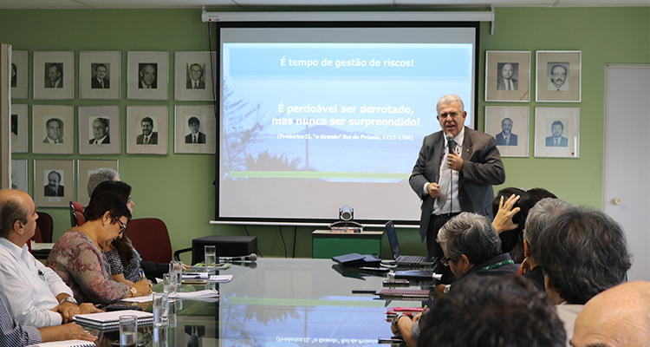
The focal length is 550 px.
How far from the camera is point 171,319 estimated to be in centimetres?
212

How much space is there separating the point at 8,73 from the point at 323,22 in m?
2.99

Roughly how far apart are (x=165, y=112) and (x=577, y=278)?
5258mm

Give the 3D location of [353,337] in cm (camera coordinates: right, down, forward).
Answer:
(10, 57, 191)

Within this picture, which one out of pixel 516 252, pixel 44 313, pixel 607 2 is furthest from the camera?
pixel 607 2

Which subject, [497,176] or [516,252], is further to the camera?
[497,176]

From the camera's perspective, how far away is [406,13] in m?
5.62

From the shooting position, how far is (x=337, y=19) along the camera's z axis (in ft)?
18.7

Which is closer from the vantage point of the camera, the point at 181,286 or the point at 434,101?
the point at 181,286

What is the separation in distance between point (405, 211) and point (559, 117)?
73.0 inches

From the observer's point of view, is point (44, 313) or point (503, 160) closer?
point (44, 313)

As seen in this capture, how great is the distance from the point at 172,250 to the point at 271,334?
14.6 ft

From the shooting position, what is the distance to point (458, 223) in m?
2.30

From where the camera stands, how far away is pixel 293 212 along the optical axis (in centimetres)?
586

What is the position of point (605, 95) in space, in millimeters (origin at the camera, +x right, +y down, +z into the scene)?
(2896, -801, 5684)

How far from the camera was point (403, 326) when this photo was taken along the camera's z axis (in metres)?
1.88

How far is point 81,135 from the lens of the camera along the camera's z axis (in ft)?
19.9

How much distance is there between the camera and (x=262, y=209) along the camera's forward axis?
5875 mm

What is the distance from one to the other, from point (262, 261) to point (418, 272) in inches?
46.6

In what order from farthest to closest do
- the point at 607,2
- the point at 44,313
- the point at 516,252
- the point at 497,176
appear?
the point at 607,2 > the point at 497,176 > the point at 516,252 > the point at 44,313

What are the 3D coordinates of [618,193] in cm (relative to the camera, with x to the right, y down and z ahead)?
(306, 21, 573)

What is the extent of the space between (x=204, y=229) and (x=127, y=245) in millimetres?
2836

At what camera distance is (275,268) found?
11.5ft
